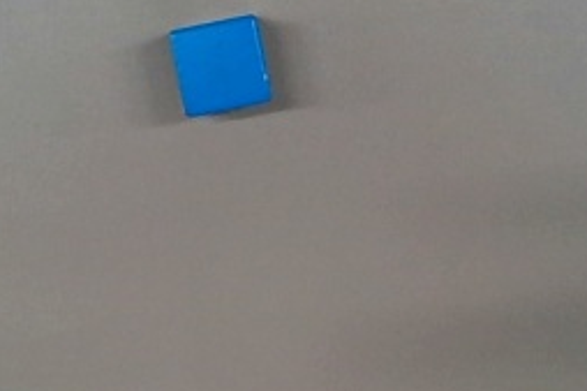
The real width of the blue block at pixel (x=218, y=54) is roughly 2 in.
